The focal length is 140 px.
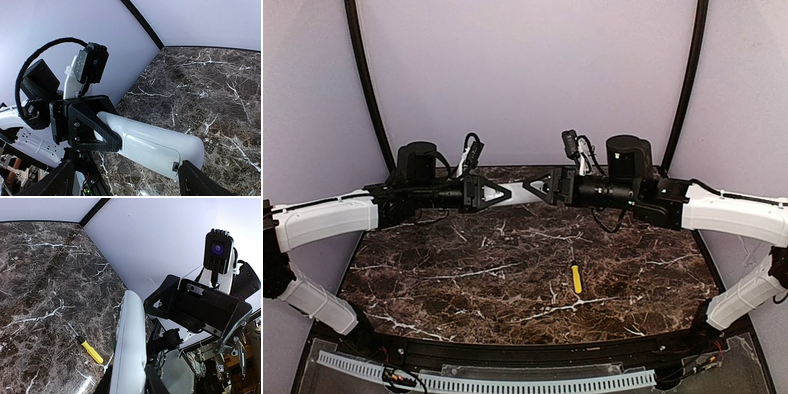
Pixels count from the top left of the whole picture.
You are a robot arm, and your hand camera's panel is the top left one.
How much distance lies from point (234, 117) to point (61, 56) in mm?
704

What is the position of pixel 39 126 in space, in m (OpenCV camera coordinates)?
(-0.190, 0.061, 0.259)

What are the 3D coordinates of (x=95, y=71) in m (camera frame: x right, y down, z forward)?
(-0.042, -0.036, 0.181)

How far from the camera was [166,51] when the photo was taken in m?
0.728

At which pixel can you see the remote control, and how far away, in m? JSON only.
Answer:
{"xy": [163, 149], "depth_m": 0.108}

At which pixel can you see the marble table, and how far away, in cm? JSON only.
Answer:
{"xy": [212, 82], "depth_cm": 41.8}

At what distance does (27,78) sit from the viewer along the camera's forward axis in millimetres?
196

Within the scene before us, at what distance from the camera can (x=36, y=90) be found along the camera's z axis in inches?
8.18

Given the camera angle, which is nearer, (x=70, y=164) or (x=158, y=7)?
(x=70, y=164)

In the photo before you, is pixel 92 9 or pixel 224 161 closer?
pixel 224 161

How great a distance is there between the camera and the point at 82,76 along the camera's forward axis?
17.2 centimetres

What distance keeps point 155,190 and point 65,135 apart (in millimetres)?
302

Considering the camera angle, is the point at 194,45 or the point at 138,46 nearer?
the point at 194,45

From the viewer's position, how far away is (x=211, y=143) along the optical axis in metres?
0.310

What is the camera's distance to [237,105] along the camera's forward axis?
1.022 feet

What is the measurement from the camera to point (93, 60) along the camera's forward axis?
0.557 ft

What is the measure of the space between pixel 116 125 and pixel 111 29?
64.8 cm

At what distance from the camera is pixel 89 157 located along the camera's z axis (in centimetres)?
60.0

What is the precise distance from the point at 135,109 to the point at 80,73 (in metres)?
0.457
